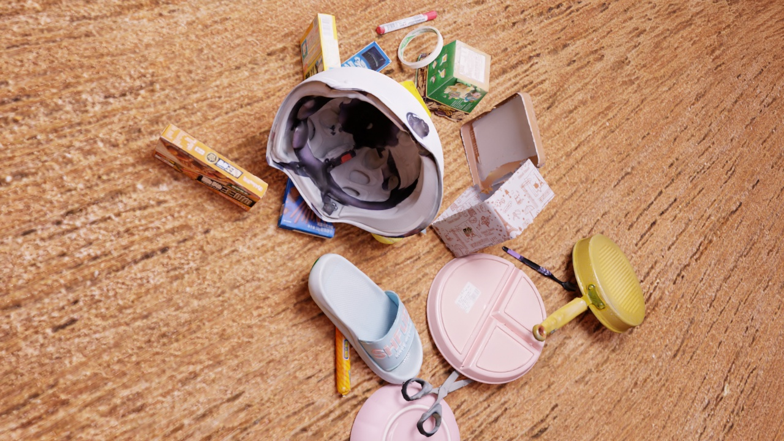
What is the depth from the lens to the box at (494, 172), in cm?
96.9
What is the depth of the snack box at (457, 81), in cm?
103.1
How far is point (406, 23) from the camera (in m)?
1.06
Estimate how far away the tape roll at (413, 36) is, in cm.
102.4
